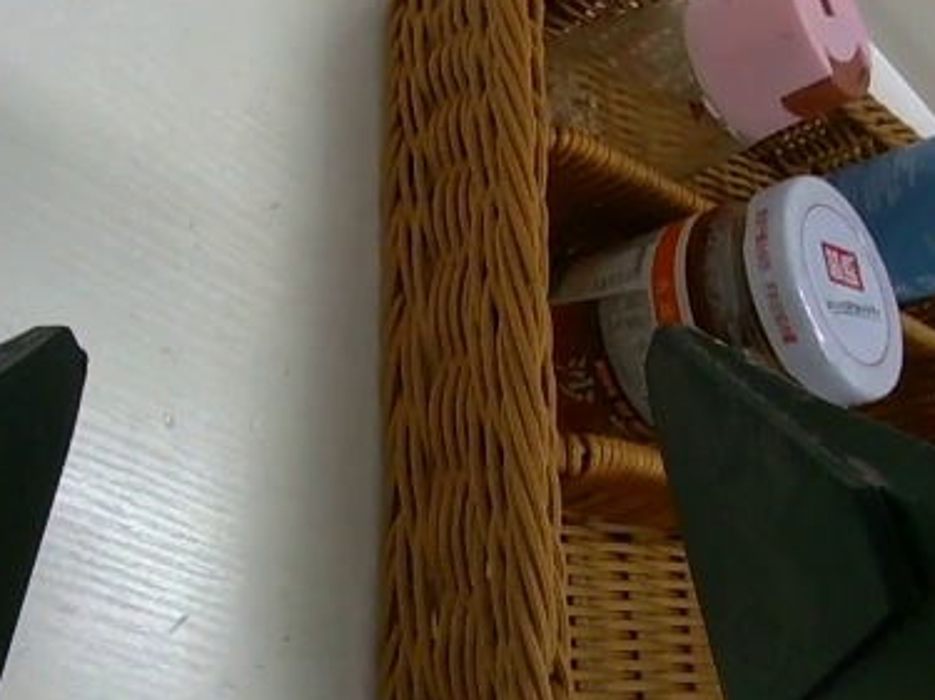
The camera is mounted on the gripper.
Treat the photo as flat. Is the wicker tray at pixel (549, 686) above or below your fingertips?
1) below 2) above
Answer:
1
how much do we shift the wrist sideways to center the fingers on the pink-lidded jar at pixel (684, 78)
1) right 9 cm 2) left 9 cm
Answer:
1
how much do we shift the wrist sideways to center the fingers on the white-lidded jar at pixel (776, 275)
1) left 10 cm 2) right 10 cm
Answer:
2
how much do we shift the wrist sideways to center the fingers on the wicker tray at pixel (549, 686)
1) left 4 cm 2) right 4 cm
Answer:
2
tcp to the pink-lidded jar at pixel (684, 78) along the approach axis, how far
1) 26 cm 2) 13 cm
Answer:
2
